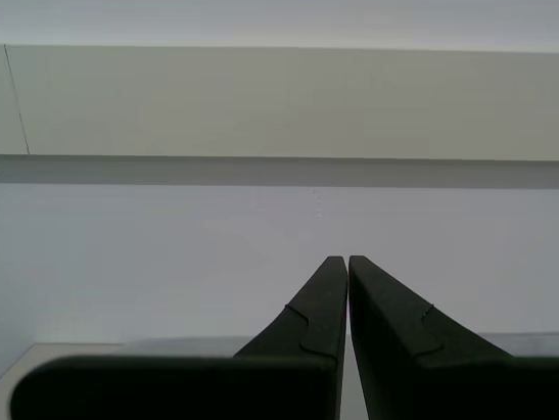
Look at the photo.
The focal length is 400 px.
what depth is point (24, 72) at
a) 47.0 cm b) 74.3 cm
a
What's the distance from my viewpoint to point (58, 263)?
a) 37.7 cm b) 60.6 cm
b
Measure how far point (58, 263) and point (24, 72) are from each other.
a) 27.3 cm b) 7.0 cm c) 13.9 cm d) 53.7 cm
a
